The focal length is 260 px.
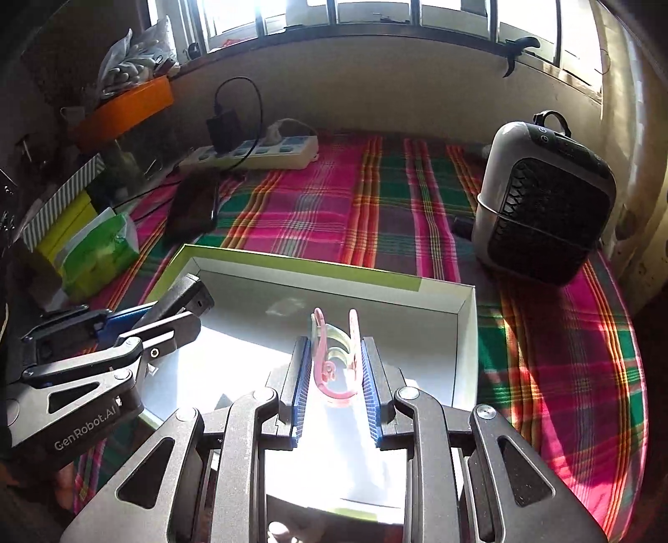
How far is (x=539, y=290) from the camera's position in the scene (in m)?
0.185

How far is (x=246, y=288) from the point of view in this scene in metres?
0.213

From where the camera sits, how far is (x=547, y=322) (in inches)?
6.48

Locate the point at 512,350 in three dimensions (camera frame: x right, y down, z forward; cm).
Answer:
(13.8, 5.4, 15.7)

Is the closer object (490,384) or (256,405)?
(256,405)

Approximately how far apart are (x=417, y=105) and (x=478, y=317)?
384 mm

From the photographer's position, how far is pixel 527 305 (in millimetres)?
177

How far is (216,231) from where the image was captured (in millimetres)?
270

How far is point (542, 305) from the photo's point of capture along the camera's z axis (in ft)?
0.575

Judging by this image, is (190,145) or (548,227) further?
(190,145)

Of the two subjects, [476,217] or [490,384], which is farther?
[476,217]

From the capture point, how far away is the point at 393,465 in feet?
0.401

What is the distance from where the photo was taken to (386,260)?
8.76 inches

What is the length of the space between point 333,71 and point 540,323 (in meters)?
0.474

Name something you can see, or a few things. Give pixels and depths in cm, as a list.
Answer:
- small grey heater (542, 200): 13.2 cm
- box (292, 267): 19.0 cm

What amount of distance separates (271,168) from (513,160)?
12.51 inches

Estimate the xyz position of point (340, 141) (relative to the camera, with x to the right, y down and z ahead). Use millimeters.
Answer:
(13, -238, 398)

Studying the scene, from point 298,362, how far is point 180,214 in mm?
295
